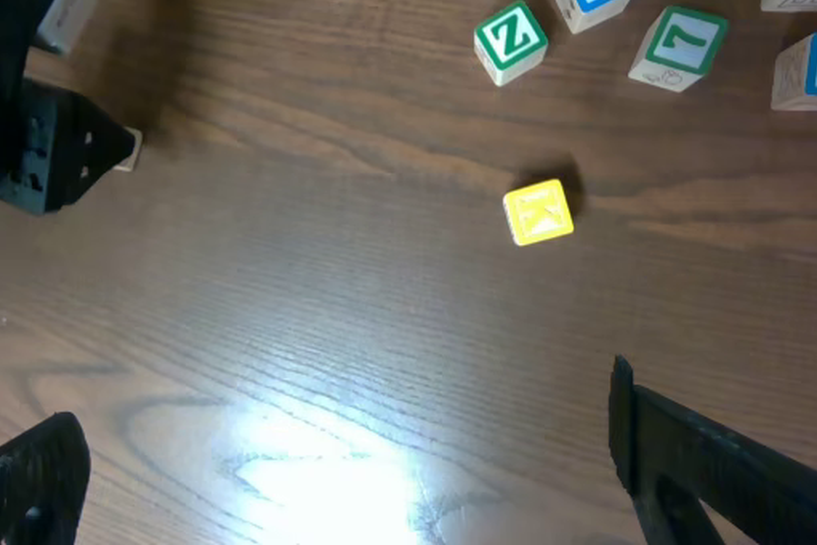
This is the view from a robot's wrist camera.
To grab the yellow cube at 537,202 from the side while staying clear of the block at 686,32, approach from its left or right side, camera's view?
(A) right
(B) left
(B) left
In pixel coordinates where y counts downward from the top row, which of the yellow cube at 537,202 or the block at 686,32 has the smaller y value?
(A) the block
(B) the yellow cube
(A) the block
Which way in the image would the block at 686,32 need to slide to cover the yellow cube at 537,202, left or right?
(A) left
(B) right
(A) left
